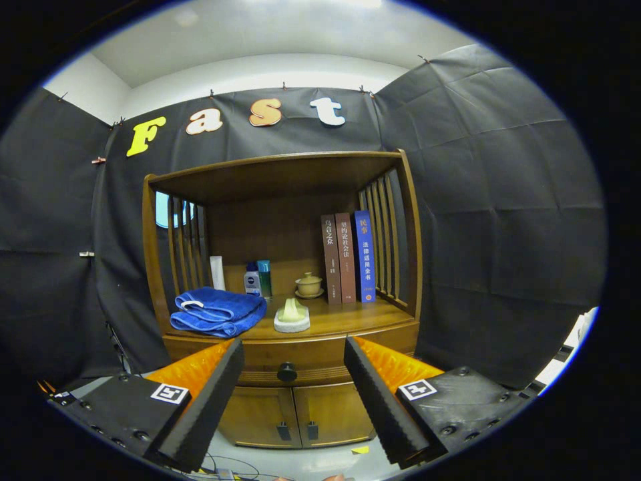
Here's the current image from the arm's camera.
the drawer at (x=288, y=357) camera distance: 357 mm.
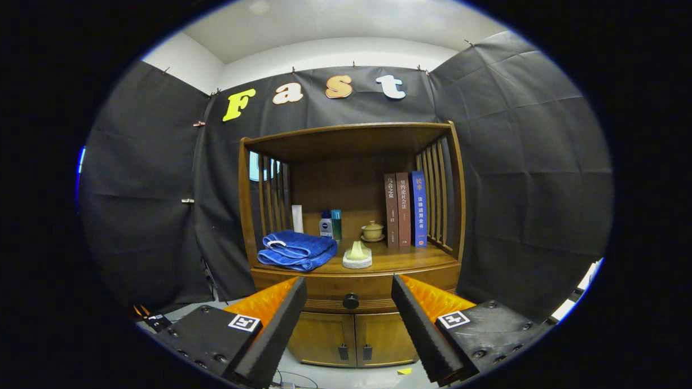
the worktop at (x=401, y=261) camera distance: 433 mm.
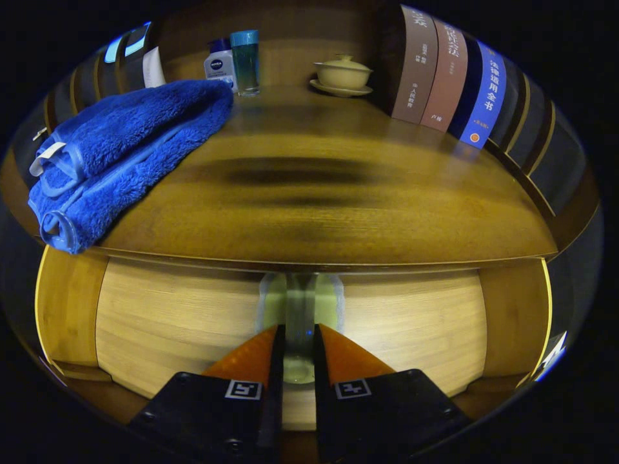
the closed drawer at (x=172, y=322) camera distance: 152 mm.
